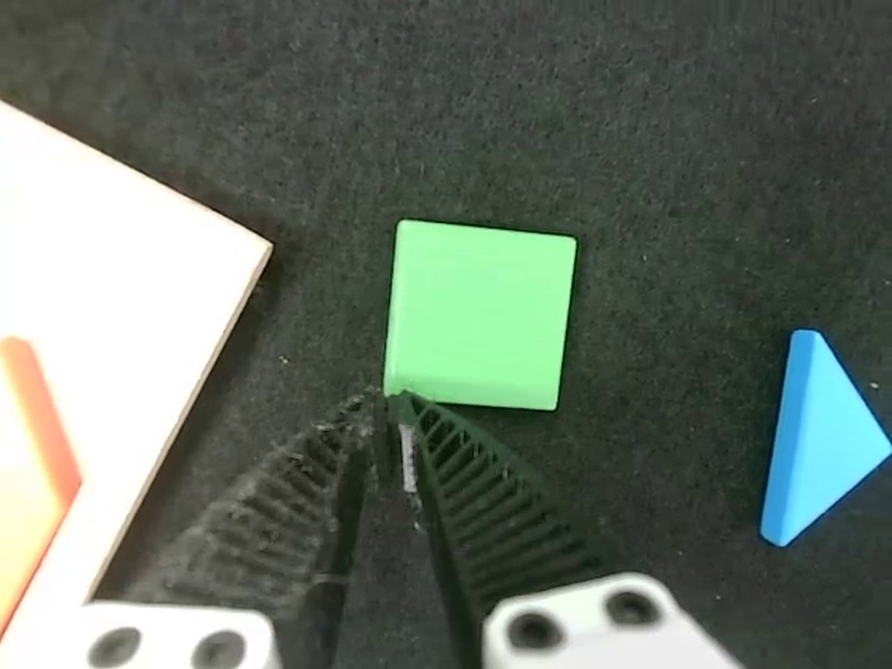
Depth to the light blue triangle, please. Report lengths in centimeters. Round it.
14
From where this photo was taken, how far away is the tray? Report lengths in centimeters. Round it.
13
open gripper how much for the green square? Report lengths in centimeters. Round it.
4
